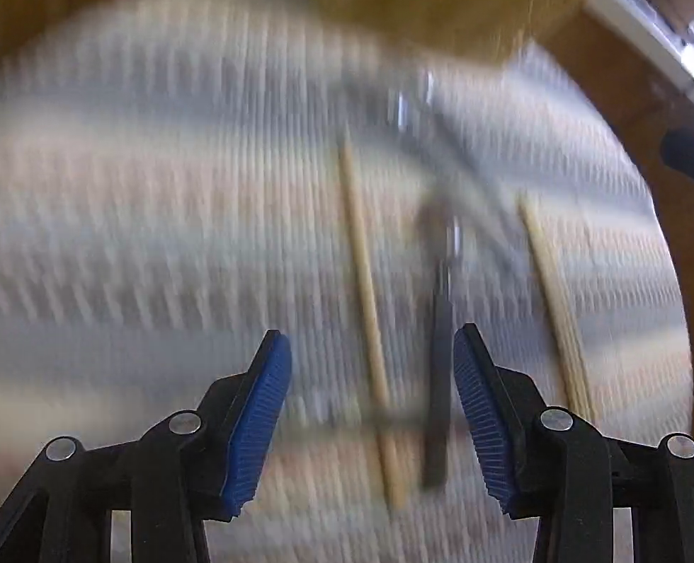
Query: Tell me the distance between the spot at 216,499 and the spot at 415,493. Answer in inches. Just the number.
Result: 5.7
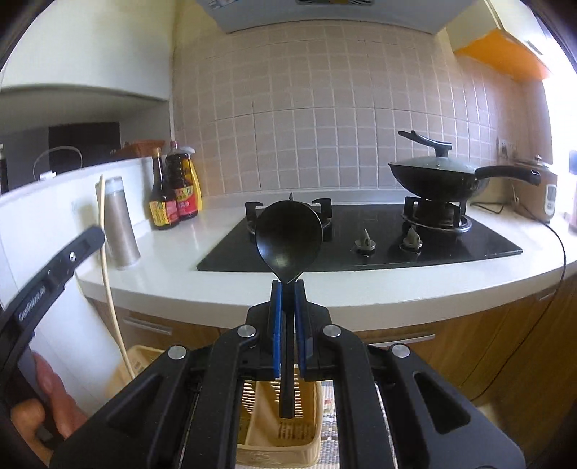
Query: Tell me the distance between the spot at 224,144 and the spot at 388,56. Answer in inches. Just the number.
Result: 29.4
